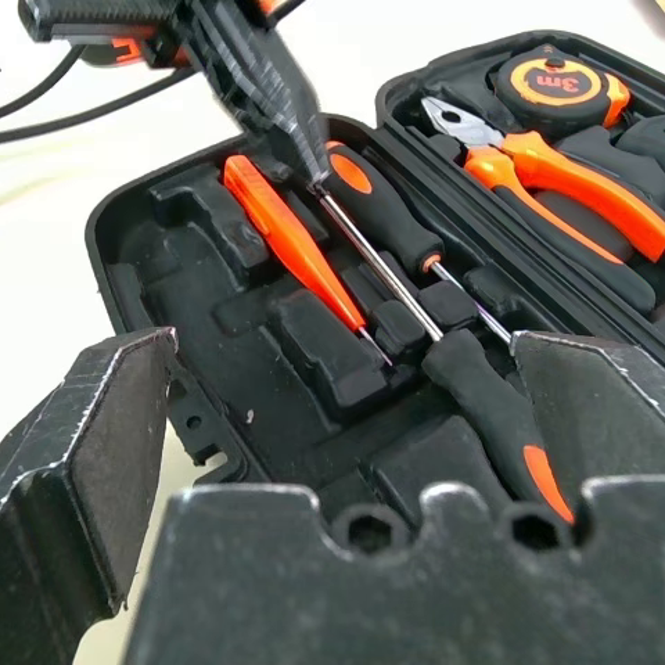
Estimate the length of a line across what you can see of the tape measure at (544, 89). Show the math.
Actual size ≈ 6.4 cm
Edges: (500, 68), (612, 123)
Apparent size = √((612 - 500)² + (123 - 68)²) = 125 px
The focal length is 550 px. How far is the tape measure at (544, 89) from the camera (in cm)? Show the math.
Depth = focal length × actual size / apparent size = 550 × 6.4 / 125 = 28.2 cm
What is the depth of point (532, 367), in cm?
9.8
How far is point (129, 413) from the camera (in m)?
0.076
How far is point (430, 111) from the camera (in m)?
0.275
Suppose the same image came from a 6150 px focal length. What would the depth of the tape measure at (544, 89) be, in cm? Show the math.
Depth = focal length × actual size / apparent size = 6150 × 6.4 / 125 = 314.9 cm
